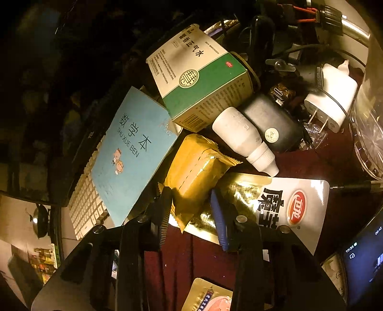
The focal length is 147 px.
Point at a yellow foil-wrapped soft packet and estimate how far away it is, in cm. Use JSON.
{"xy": [196, 167], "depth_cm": 10.9}
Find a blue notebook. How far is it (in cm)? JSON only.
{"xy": [134, 153], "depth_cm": 16.6}
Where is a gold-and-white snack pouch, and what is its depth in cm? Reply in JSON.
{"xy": [286, 205], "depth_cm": 8.6}
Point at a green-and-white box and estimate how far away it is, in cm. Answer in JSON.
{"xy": [198, 78], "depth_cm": 10.0}
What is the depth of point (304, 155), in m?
0.085
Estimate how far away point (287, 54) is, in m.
0.076
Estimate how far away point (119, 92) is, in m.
0.191
